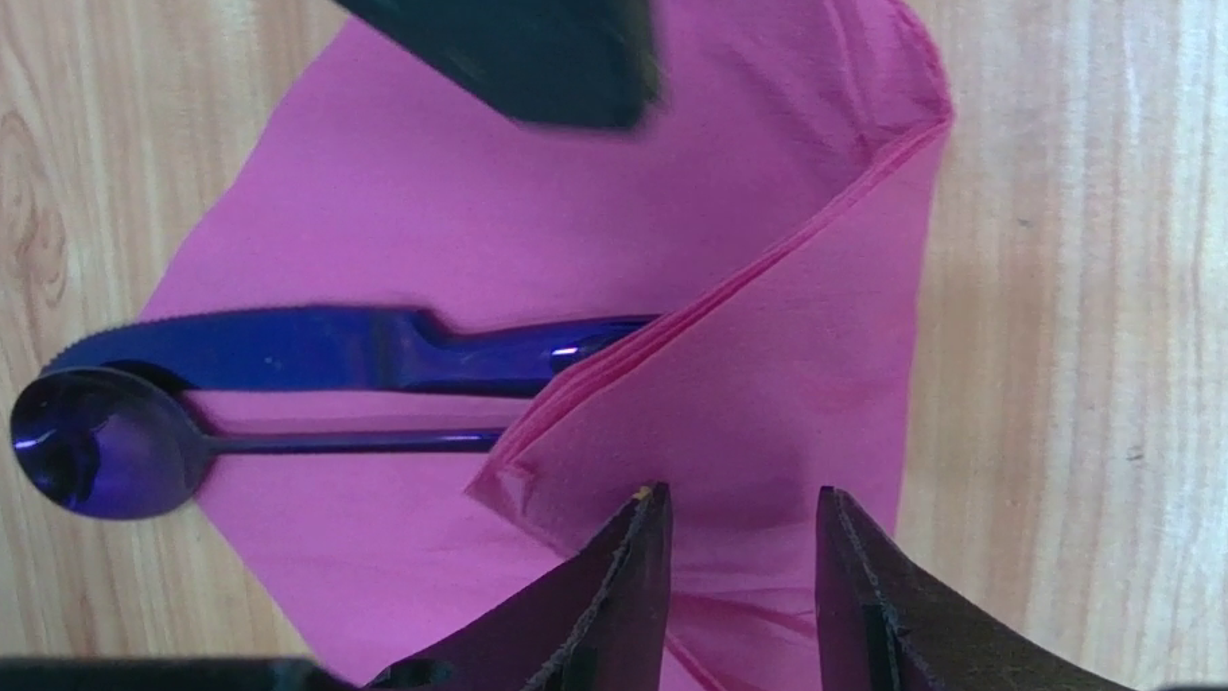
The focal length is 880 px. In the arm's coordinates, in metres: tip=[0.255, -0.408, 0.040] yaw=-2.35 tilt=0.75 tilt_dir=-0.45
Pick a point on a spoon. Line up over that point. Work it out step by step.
Spoon: at (116, 451)
Spot straight below the gripper: (778, 482)
Offset right in the image ≈ -0.154 m
Offset up in the image ≈ -0.002 m
Image right, in the arm's axes = (cos(yaw), sin(yaw)) = (cos(-2.35), sin(-2.35)) = (-0.703, -0.711)
Image up, in the arm's axes = (-sin(yaw), cos(yaw)) = (0.711, -0.703)
Move = offset right * image right + offset up * image up = -0.154 * (-0.703, -0.711) + (-0.002) * (0.711, -0.703) = (0.107, 0.111) m
Goal = tip + move = (0.255, -0.408) + (0.107, 0.111) = (0.362, -0.297) m
Length of the move = sqrt(0.107^2 + 0.111^2) = 0.154 m
Lined up before moving (within 0.02 m)? 0.154 >= 0.02, so no
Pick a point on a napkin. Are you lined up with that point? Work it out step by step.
Napkin: at (731, 222)
Spot straight below the gripper: (778, 482)
Offset right in the image ≈ -0.010 m
Offset up in the image ≈ 0.050 m
Image right, in the arm's axes = (cos(yaw), sin(yaw)) = (cos(-2.35), sin(-2.35)) = (-0.703, -0.711)
Image up, in the arm's axes = (-sin(yaw), cos(yaw)) = (0.711, -0.703)
Move = offset right * image right + offset up * image up = -0.010 * (-0.703, -0.711) + 0.050 * (0.711, -0.703) = (0.043, -0.028) m
Goal = tip + move = (0.255, -0.408) + (0.043, -0.028) = (0.298, -0.436) m
Length of the move = sqrt(0.043^2 + (-0.028)^2) = 0.051 m
Lined up (within 0.02 m)? 0.051 >= 0.02, so no
